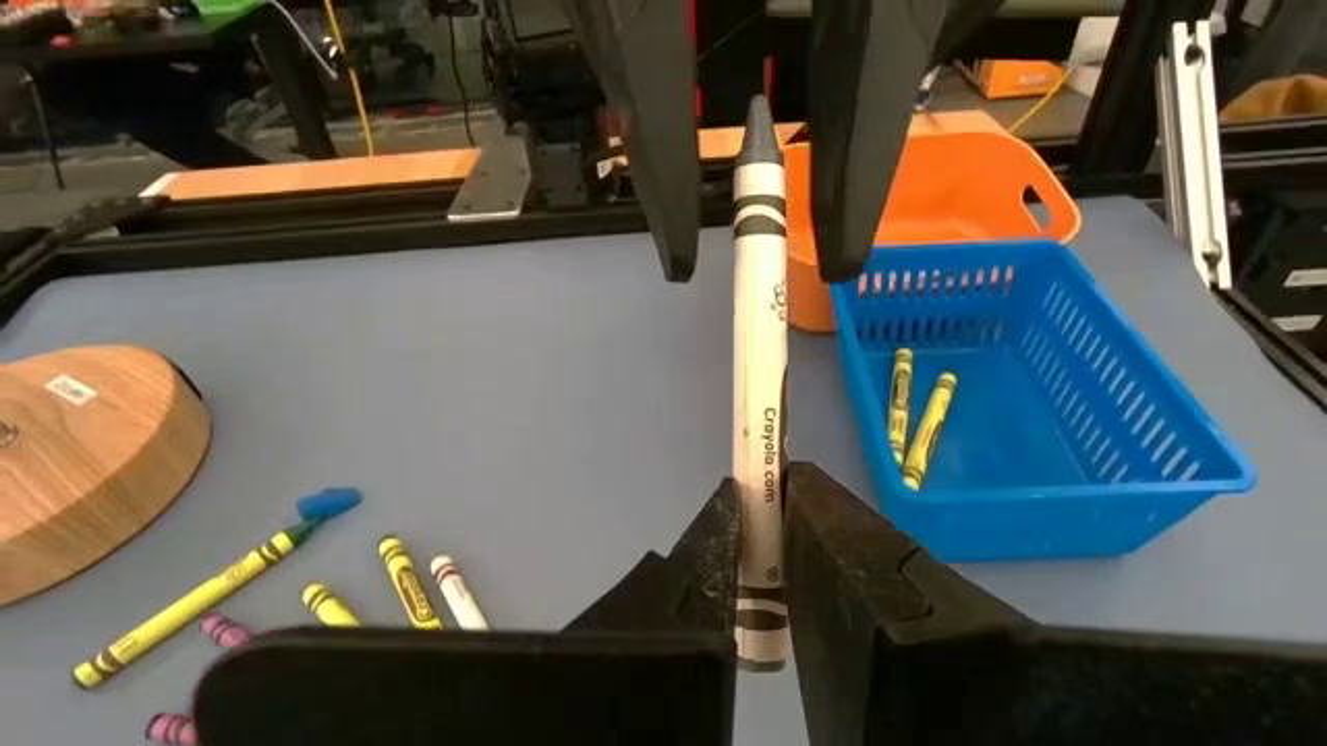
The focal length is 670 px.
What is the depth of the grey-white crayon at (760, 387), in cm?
10.4
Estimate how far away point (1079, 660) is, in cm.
3.4
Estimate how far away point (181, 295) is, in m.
0.435
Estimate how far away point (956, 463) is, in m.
0.287
